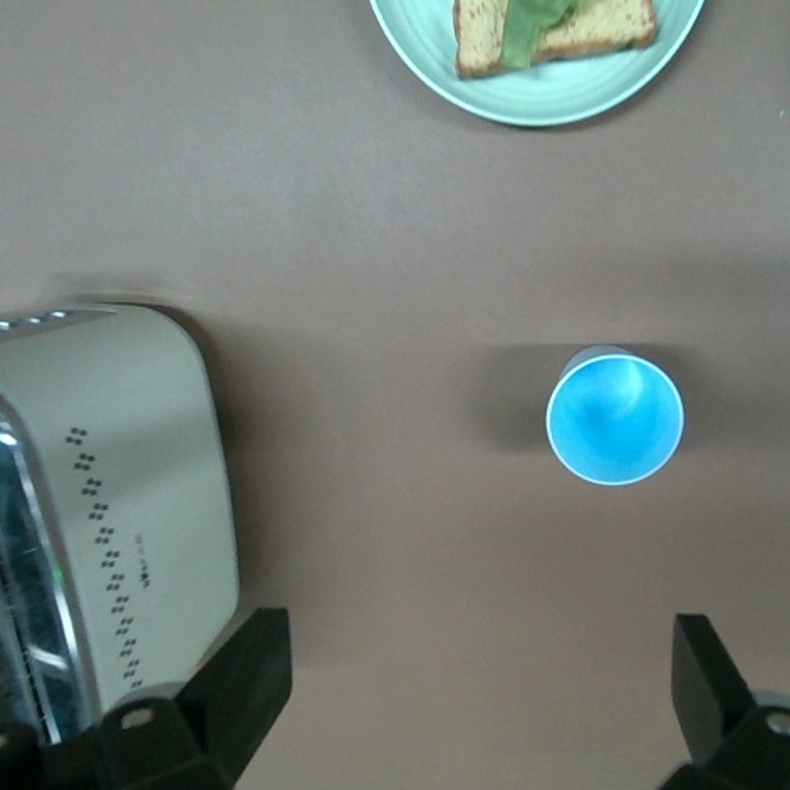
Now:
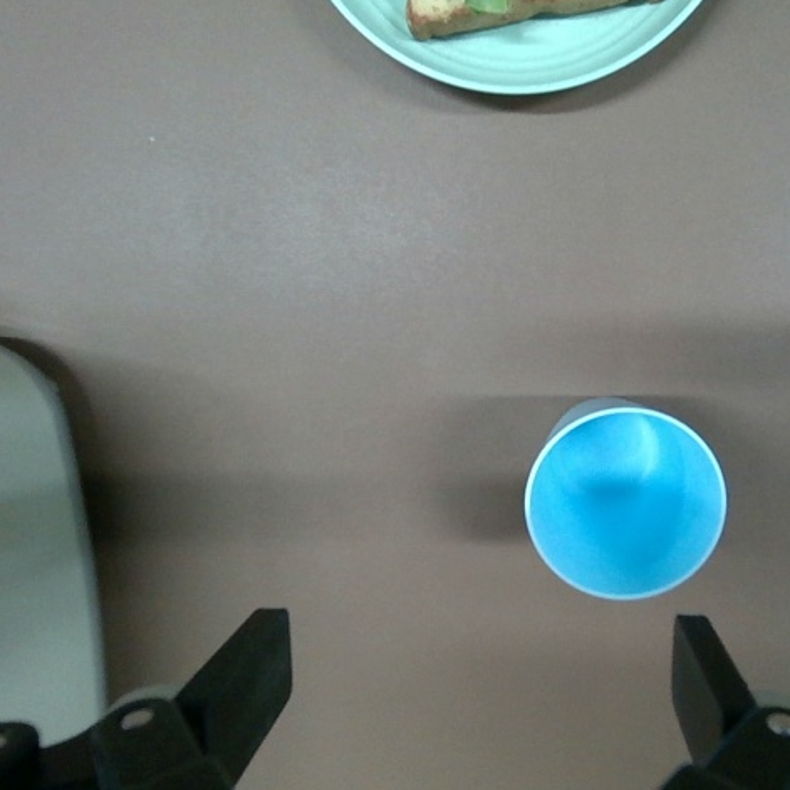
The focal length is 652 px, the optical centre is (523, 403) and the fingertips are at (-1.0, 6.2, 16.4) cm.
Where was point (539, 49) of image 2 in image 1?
[553, 85]
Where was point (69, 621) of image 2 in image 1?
[213, 514]
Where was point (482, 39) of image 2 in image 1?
[510, 78]
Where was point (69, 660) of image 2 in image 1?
[214, 542]
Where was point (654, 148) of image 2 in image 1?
[640, 159]
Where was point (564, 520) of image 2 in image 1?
[574, 434]
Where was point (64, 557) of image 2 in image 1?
[206, 467]
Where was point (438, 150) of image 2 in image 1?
[478, 163]
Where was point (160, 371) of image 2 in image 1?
[270, 328]
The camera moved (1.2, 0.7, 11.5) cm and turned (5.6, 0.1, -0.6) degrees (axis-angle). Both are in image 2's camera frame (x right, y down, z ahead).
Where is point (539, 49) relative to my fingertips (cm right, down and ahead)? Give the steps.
In image 1: (553, 85)
Lens distortion: small
Without the rotation = (553, 85) rotated by (-5.6, -0.1, 0.6) degrees = (554, 161)
Shift in y = 161 - 49 = 112 px
Pixels from centre = 161 - 403 = -242 px
Depth = (focal length · move down - pixels from centre · move ahead) / shift = (652 · 0.7 - (-242) · 11.5) / 112 = (456.4 - (-2783)) / 112 = 3239.4 / 112 = 28.9 cm
Right of the camera = (x - centre x) · depth / focal length = (539 - 523) · 28.9 / 652 = 0.7 cm
Down from the camera = (y - centre y) · depth / focal length = (49 - 403) · 28.9 / 652 = -15.7 cm
From the fingertips = (right, down, depth) - fingertips = (0.7, -15.7, 28.9) - (-1.0, 6.2, 16.4) = (1.7, -21.9, 12.5) cm
Between the fingers? no
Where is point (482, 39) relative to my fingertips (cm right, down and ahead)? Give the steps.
In image 1: (510, 78)
Lens distortion: small
Without the rotation = (510, 78) rotated by (-5.6, -0.1, 0.6) degrees = (512, 154)
Shift in y = 154 - 39 = 115 px
Pixels from centre = 154 - 403 = -249 px
Depth = (focal length · move down - pixels from centre · move ahead) / shift = (652 · 0.7 - (-249) · 11.5) / 115 = (456.4 - (-2863.5)) / 115 = 3319.9 / 115 = 28.9 cm
Right of the camera ≈ -1.9 cm
Down from the camera ≈ -16.3 cm
From the fingertips = (right, down, depth) - fingertips = (-1.9, -16.3, 28.9) - (-1.0, 6.2, 16.4) = (-0.9, -22.5, 12.5) cm
Between the fingers? no
